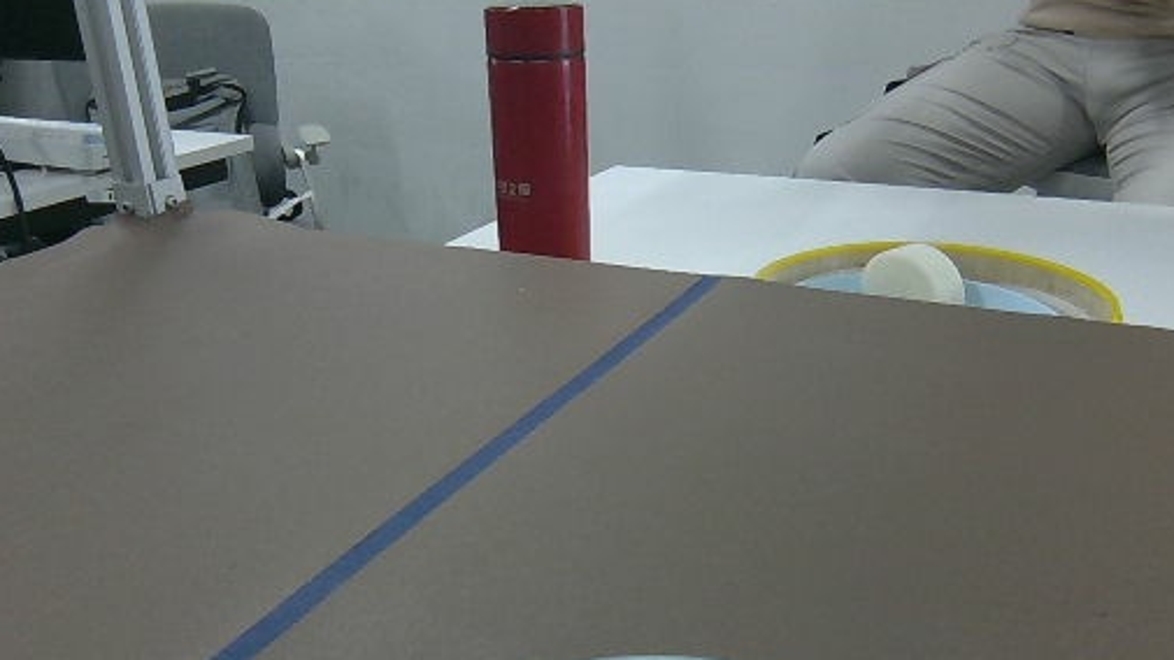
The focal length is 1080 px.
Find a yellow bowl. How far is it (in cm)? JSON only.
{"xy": [1042, 280], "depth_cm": 69.5}
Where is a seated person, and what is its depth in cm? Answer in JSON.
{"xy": [1149, 38], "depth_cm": 127.5}
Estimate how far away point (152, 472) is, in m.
0.395
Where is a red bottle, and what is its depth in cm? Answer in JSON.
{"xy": [538, 131], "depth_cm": 69.3}
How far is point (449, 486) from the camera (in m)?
0.375
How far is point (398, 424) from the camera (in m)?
0.424
